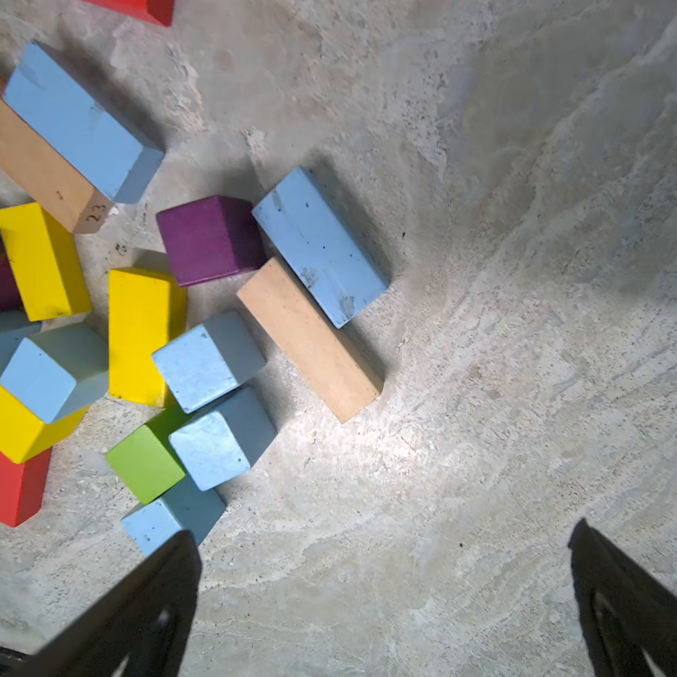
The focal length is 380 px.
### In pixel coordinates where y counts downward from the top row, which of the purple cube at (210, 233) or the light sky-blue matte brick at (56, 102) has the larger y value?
The purple cube

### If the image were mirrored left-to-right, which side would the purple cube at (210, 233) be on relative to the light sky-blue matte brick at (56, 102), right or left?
Left

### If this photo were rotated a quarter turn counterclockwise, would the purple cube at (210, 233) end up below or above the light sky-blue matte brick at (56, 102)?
Above

